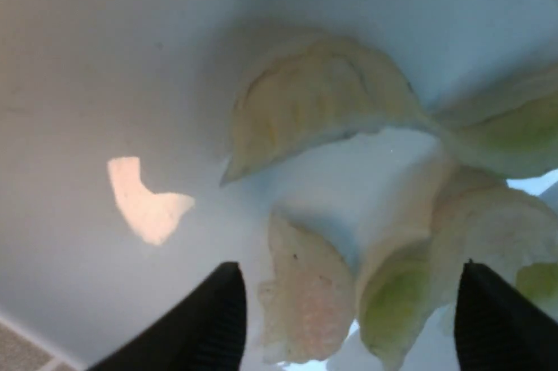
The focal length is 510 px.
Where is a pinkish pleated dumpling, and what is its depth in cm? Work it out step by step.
Pixel: (307, 304)
Opposite edges: (258, 286), (353, 286)
Apparent span = 353 − 258 = 95 px
Actual span ≈ 2.6 cm
Depth = focal length × actual span ÷ apparent span = 510 × 2.6 ÷ 95 = 14.0 cm
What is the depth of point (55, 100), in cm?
11.2
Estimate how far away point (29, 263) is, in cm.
12.0
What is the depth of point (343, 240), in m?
0.136
